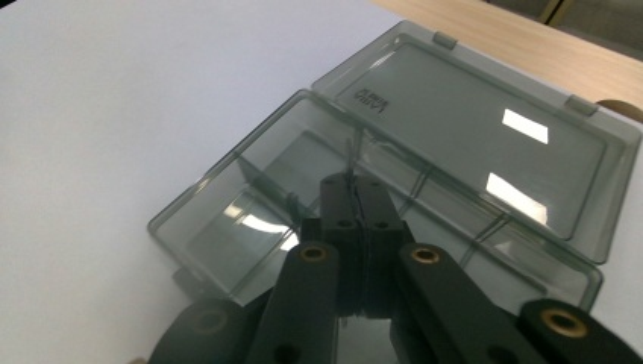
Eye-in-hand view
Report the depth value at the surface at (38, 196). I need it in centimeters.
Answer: ~23 centimeters.
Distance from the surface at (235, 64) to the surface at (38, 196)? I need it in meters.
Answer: ~0.18 meters.
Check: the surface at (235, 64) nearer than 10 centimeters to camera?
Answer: No.
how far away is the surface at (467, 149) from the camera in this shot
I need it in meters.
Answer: ~0.24 meters.
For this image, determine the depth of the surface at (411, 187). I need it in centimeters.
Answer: ~22 centimeters.
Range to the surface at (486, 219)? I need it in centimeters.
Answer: ~19 centimeters.
